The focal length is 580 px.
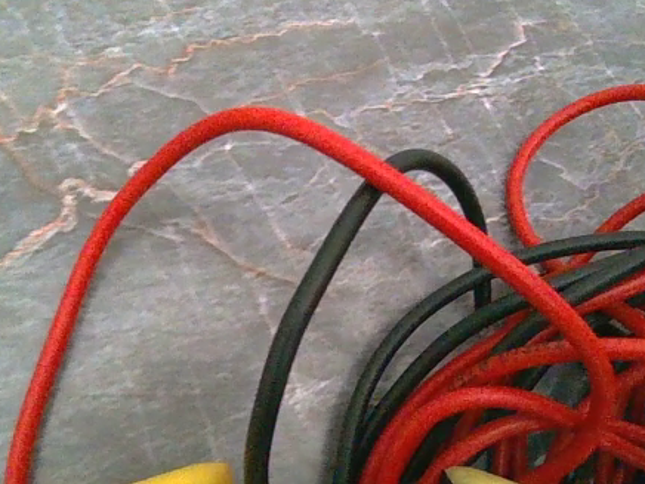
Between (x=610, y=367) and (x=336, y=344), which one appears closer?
(x=610, y=367)

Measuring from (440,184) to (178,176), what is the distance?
0.052 metres

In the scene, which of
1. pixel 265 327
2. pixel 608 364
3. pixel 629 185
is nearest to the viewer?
pixel 608 364

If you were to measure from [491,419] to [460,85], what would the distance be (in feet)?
0.237

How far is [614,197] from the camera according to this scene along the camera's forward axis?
13.1cm

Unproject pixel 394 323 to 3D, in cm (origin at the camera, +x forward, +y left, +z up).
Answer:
(11.0, -1.4, -1.5)

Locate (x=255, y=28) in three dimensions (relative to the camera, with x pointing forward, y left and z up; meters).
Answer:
(0.121, 0.014, 0.043)

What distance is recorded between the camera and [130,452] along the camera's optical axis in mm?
92

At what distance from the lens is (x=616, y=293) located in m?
0.091

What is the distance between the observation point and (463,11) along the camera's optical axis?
136 millimetres

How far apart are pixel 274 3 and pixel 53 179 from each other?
2.27 inches

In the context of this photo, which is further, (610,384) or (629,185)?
(629,185)

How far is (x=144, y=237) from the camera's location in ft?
0.338

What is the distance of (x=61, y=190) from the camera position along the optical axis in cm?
10.2

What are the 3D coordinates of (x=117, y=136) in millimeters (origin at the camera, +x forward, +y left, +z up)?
(107, 37, 19)

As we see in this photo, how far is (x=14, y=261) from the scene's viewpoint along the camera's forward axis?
9.7cm

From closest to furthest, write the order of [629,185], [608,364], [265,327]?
[608,364]
[265,327]
[629,185]

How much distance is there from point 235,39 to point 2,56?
4.3cm

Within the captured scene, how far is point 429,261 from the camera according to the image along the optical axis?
115mm

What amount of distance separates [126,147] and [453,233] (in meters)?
0.063

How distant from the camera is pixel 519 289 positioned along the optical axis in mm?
77

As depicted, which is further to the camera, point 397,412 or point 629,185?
point 629,185

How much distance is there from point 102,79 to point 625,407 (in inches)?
4.41
